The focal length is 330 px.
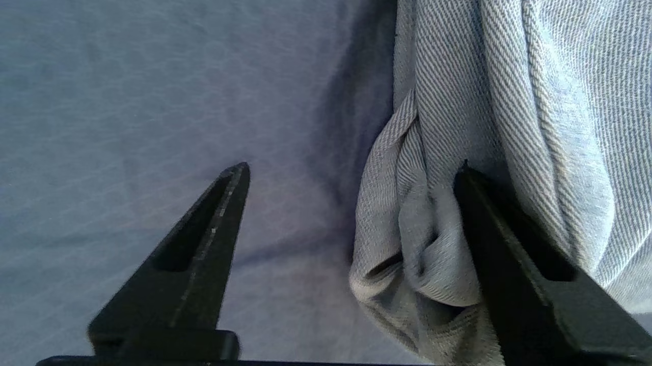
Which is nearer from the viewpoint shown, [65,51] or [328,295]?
[65,51]

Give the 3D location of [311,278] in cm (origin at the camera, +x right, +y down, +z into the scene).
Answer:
(-0.7, 4.1, 15.0)

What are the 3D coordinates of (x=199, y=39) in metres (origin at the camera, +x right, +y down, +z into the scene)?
(-0.048, -0.056, 0.123)

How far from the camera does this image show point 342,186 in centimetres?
14.8

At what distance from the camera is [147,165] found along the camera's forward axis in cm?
12.5

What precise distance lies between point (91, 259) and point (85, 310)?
0.021m

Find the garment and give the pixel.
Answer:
[484, 101]

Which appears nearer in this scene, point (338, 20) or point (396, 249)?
point (396, 249)

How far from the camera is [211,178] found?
5.20 inches

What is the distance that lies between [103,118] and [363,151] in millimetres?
102

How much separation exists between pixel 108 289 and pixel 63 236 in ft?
0.085

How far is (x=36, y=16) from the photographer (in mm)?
107

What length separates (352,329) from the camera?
16.4 cm

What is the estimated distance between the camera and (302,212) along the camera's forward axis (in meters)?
0.144

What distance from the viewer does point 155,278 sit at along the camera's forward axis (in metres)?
0.060

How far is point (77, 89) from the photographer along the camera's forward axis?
114 mm

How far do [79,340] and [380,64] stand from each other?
16.9 cm
